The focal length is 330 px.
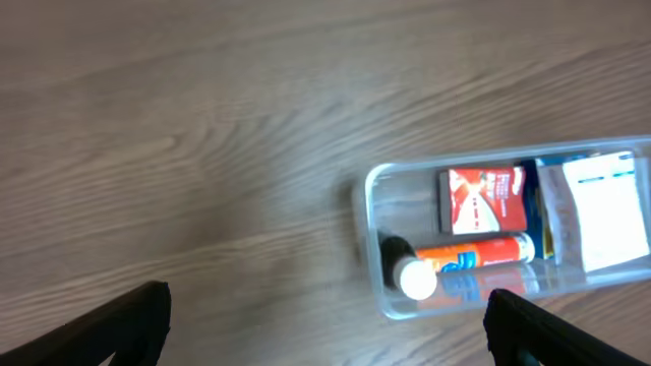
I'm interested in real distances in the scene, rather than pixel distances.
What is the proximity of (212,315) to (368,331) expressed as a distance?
0.567 feet

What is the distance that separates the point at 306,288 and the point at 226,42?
284mm

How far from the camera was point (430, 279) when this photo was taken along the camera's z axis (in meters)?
0.262

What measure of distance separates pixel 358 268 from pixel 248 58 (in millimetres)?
264

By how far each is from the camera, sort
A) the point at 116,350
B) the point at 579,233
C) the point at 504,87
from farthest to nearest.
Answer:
1. the point at 504,87
2. the point at 579,233
3. the point at 116,350

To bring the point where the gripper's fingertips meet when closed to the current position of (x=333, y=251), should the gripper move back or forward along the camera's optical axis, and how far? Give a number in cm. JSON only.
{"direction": "forward", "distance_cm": 27.3}

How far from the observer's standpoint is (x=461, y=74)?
1.295 ft

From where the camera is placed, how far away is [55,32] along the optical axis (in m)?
0.338

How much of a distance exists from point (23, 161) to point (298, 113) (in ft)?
0.929

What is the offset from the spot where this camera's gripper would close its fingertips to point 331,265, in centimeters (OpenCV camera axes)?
(0.5, 5.7, 27.3)

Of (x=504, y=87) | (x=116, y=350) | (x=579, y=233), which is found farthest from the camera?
(x=504, y=87)

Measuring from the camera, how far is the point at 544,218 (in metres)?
0.360

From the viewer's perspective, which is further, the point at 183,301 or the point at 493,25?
the point at 493,25

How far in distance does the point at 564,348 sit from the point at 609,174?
1.168 ft

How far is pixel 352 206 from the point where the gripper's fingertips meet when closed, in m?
0.280

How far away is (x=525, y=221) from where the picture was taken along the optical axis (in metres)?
0.363

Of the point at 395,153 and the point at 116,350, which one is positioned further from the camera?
the point at 395,153

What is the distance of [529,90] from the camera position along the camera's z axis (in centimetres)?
40.6

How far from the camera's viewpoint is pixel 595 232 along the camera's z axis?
1.069ft

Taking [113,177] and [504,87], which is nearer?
[113,177]

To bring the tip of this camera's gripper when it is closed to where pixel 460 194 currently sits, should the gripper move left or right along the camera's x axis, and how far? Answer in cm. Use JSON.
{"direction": "right", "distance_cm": 14.3}

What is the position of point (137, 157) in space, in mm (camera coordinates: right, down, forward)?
(-199, -29, 345)

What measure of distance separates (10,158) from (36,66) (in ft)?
0.317

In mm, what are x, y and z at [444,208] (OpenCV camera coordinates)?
(130, 28, 369)

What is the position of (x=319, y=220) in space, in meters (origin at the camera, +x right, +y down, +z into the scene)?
(-0.008, 0.040, 0.368)

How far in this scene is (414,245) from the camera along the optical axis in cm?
38.1

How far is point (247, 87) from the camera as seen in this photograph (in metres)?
0.362
